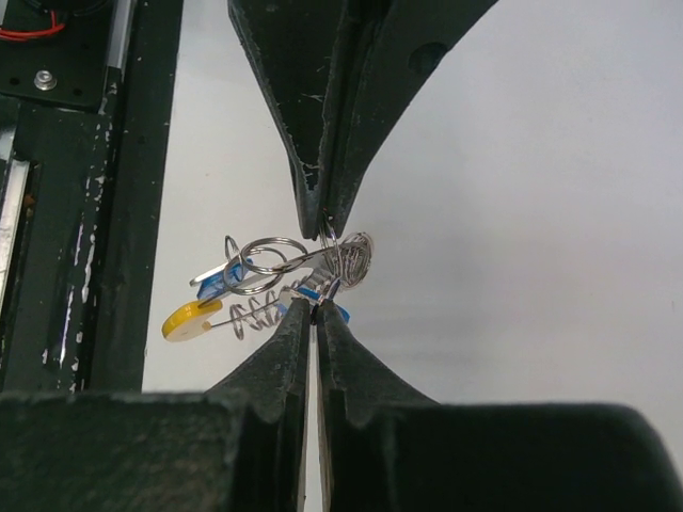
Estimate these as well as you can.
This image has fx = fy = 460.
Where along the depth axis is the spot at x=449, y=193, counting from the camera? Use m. 0.435 m from the camera.
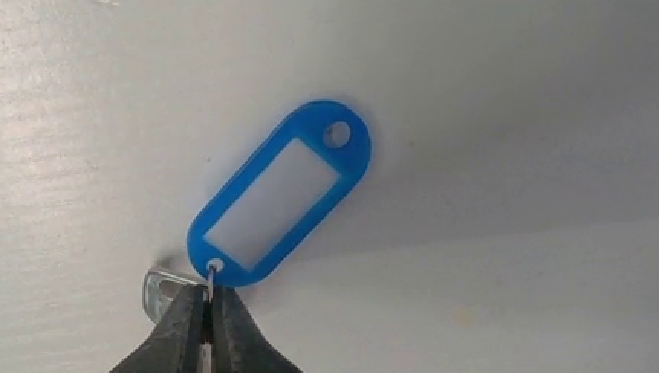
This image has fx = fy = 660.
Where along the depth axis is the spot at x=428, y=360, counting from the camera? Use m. 0.182 m from the camera.
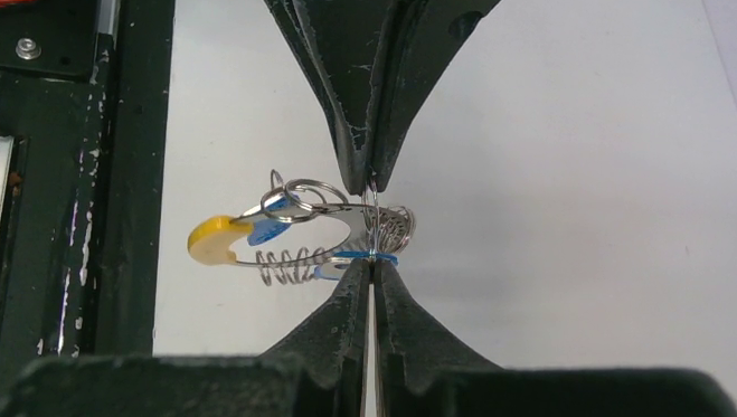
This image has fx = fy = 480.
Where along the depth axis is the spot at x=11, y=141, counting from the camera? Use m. 0.305 m from the camera.
